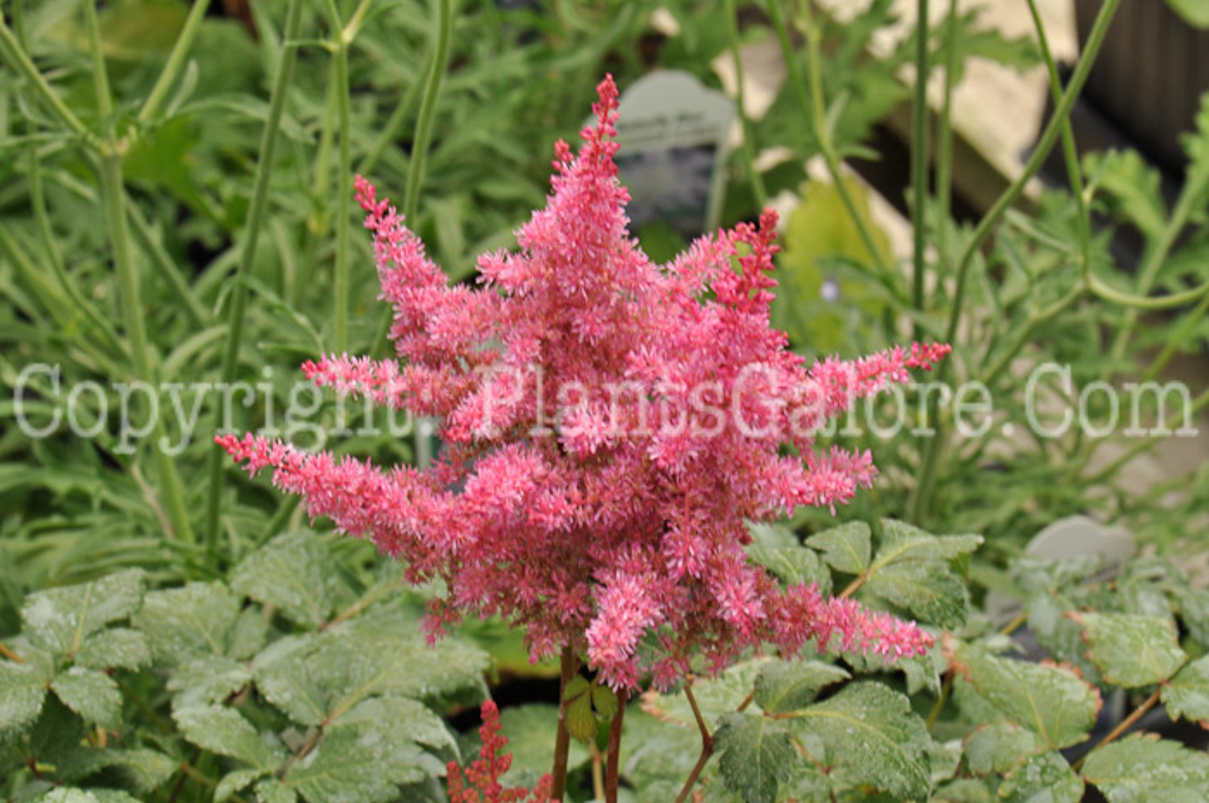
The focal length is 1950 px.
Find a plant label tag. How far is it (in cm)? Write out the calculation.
Pixel: (674, 151)
Edges: (669, 69), (681, 235)
Size in the image = √((681 - 669)² + (235 - 69)²) = 166 px
True size ≈ 7.9 cm
Distance from the camera = focal length · true size / size in the image = 1950 · 7.9 / 166 = 92.8 cm
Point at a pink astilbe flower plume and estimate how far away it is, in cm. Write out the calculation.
Pixel: (601, 436)
Edges: (311, 363), (928, 638)
Size in the image = √((928 - 311)² + (638 - 363)²) = 676 px
True size ≈ 19.0 cm
Distance from the camera = focal length · true size / size in the image = 1950 · 19.0 / 676 = 54.8 cm
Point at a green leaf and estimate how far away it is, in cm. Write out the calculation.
Pixel: (1028, 693)
Edges: (945, 653), (1092, 724)
Size in the image = √((1092 - 945)² + (724 - 653)²) = 163 px
True size ≈ 5.3 cm
Distance from the camera = focal length · true size / size in the image = 1950 · 5.3 / 163 = 63.4 cm
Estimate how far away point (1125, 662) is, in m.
0.646
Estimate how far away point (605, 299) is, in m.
0.548
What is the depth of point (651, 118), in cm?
91.3
